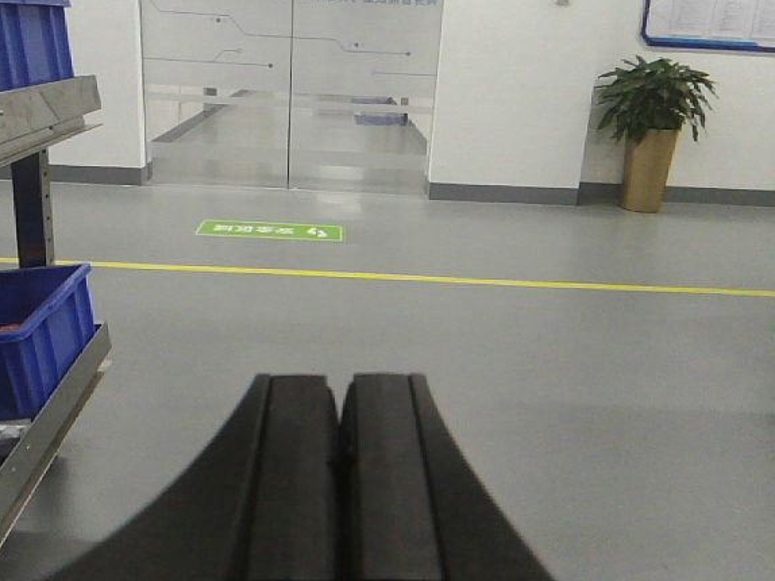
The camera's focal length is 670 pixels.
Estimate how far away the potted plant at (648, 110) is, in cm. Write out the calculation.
True size ≈ 83.3 cm
Endpoints: (622, 190), (666, 58)
Size in the image = √((666 - 622)² + (190 - 58)²) = 139 px
Depth = focal length · true size / size in the image = 670 · 83.3 / 139 = 401.5 cm
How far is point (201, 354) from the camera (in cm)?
211.4
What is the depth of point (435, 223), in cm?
370.8
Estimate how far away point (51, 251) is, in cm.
148.6
